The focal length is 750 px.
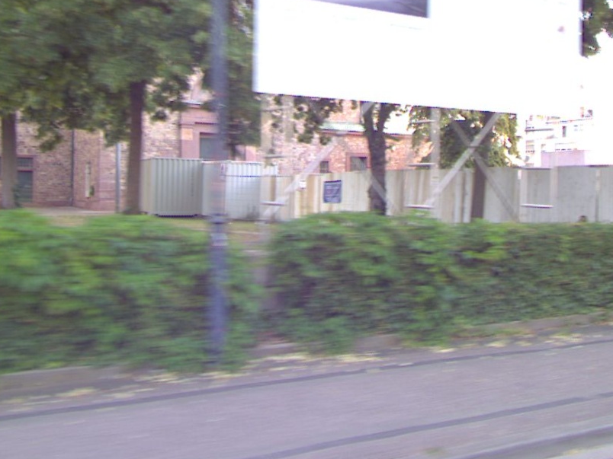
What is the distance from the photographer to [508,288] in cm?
796

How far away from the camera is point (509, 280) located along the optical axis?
7.93m

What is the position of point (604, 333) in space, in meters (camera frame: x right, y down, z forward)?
(2.96, 0.99, 7.55)

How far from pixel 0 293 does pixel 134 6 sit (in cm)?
850

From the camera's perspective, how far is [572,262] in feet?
27.7

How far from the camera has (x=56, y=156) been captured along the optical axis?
50.8 metres

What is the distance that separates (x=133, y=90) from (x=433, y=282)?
32.4 feet

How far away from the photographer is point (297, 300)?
6.99m

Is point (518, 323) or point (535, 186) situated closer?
point (518, 323)

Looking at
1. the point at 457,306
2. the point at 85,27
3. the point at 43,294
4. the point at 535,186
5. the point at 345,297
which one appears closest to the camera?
the point at 43,294

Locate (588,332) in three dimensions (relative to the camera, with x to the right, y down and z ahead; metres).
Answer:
(2.84, 0.99, 7.66)

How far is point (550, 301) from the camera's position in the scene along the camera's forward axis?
8239 millimetres

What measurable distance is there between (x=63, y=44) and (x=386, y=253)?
29.3 ft

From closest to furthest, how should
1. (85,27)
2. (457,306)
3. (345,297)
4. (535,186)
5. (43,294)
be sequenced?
1. (43,294)
2. (345,297)
3. (457,306)
4. (85,27)
5. (535,186)

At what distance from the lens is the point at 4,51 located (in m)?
12.5

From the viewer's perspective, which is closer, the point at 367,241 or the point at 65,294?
the point at 65,294

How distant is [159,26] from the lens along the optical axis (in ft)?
42.6

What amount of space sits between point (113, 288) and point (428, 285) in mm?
3030

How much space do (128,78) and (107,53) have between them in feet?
9.93

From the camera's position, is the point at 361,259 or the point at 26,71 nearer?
the point at 361,259

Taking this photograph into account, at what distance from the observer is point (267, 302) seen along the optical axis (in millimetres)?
7280

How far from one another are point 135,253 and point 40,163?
156 feet

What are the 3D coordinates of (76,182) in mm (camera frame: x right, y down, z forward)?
(-15329, -3047, 49755)
